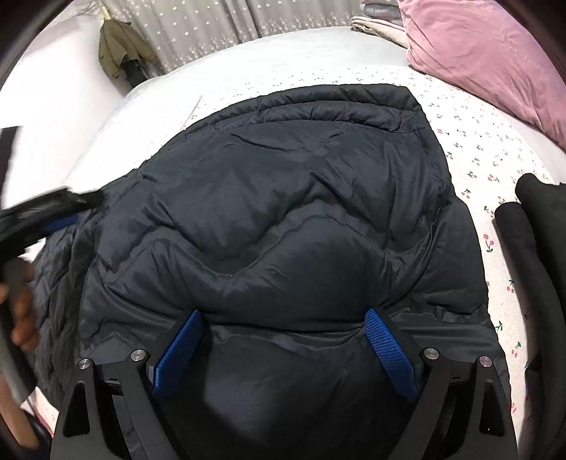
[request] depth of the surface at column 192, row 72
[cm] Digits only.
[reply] 66.1
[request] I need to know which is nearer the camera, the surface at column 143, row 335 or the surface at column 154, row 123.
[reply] surface at column 143, row 335
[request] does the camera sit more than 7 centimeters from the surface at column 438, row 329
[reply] Yep
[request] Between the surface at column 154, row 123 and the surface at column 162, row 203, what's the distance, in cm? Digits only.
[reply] 49.6
